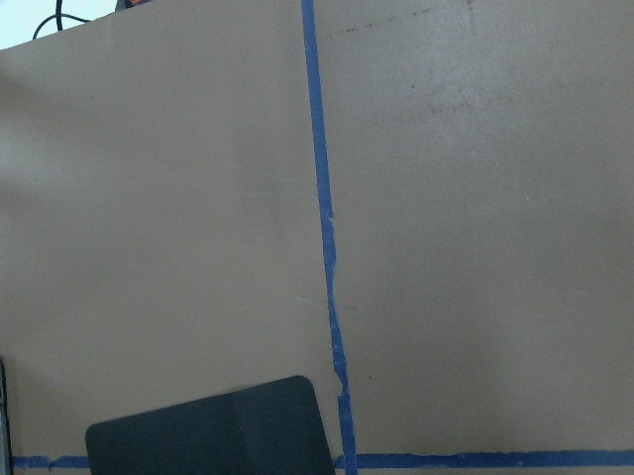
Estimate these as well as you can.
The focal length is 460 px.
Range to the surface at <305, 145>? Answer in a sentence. It's 0.364 m away.
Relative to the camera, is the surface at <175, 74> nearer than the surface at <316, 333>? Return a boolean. false
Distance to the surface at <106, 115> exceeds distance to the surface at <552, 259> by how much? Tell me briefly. 0.117 m more distance.
